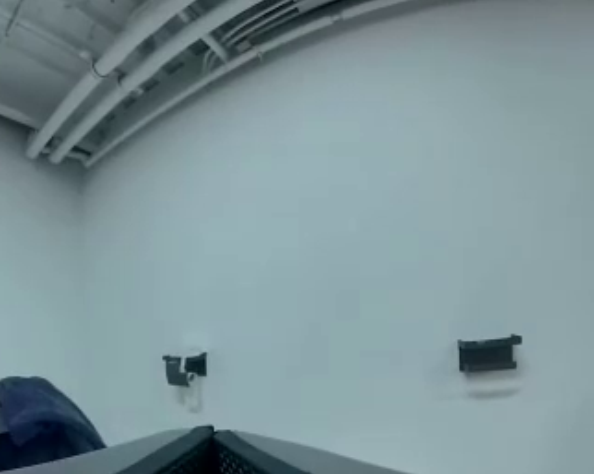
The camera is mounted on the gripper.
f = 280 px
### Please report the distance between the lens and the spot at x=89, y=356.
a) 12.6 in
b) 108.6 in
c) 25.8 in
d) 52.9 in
d) 52.9 in

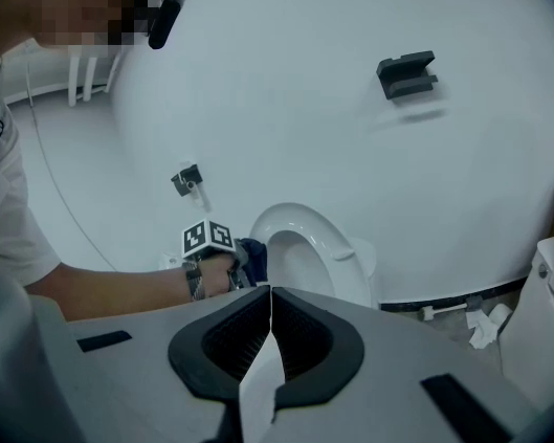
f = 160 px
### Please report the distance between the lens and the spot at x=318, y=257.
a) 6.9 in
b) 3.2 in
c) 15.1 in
c) 15.1 in

